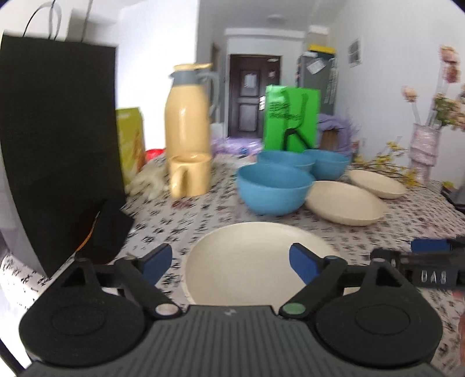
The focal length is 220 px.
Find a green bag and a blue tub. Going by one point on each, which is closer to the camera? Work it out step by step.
Green bag: pixel (293, 109), depth ~ 64.6 cm
Blue tub: pixel (270, 189), depth ~ 34.2 cm
Compare the depths: 34.2 < 64.6
Closer: blue tub
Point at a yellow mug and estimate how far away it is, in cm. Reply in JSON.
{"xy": [189, 169], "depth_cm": 44.5}
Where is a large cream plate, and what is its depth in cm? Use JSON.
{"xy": [338, 202], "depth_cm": 46.9}
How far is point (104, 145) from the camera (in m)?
0.332
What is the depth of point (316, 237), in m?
0.280
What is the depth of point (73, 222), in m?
0.264
